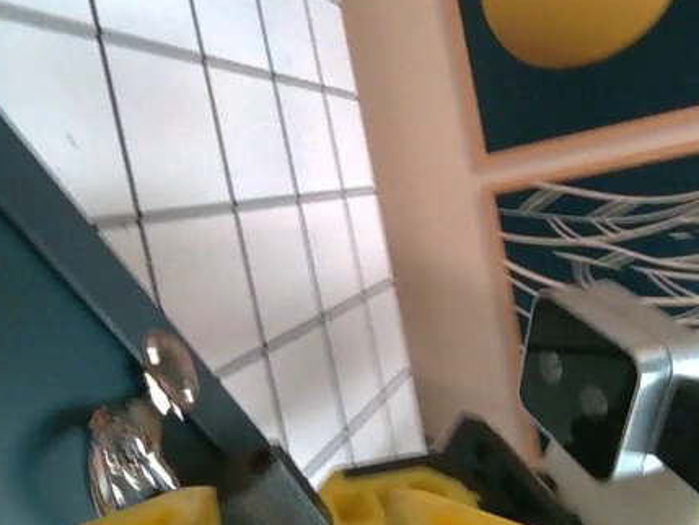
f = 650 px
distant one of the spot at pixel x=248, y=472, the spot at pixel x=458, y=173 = the spot at pixel x=458, y=173
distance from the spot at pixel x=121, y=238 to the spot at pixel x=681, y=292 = 22.5 in
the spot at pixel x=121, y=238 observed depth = 12.8 in
